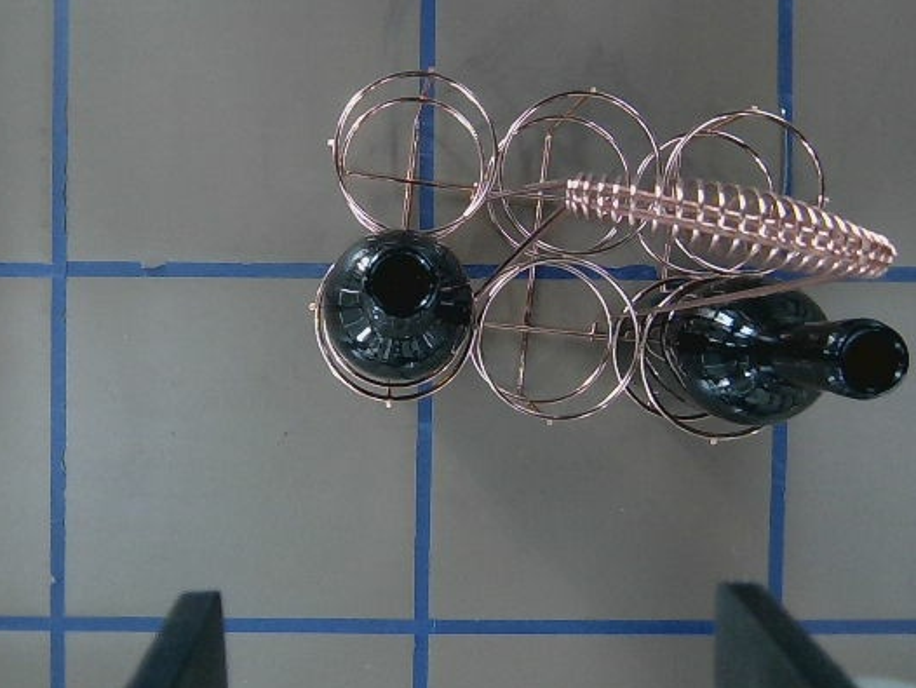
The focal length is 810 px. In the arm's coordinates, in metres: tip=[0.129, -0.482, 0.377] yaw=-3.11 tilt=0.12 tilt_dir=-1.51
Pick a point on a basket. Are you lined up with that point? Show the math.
Basket: pixel (732, 218)
Where the gripper would land: (427, 410)
Offset right in the picture ~ 0.077 m
Offset up in the picture ~ 0.083 m
Picture right, in the arm's axes = (cos(yaw), sin(yaw)) = (cos(-3.11), sin(-3.11)) = (-1.000, -0.032)
Picture up, in the arm's axes = (-sin(yaw), cos(yaw)) = (0.032, -1.000)
Move = offset right * picture right + offset up * picture up = 0.077 * (-1.000, -0.032) + 0.083 * (0.032, -1.000) = (-0.074, -0.085) m
New position = tip + move = (0.129, -0.482) + (-0.074, -0.085) = (0.055, -0.567) m
Length of the move = sqrt((-0.074)**2 + (-0.085)**2) = 0.113 m
Lined up (within 0.02 m)? 0.113 >= 0.02, so no
